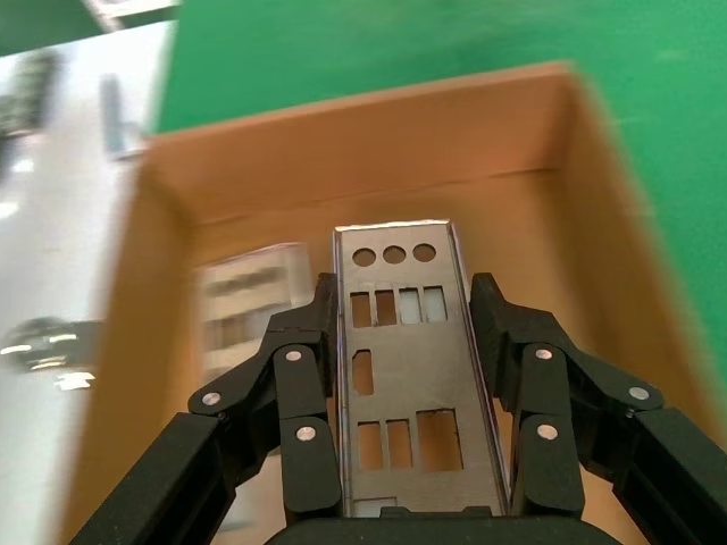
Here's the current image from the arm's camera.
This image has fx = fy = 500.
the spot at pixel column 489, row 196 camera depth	0.25 m
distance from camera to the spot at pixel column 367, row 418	0.14 m
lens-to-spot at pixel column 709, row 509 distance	0.08 m
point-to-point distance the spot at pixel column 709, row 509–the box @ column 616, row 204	0.13 m
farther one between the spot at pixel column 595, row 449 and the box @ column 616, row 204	the box @ column 616, row 204
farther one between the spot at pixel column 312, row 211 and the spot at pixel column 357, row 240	the spot at pixel column 312, row 211
